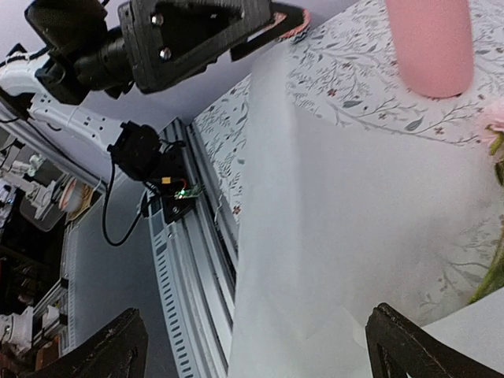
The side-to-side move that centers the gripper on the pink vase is 20.3 centimeters right.
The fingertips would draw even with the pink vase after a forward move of 21.5 centimeters.
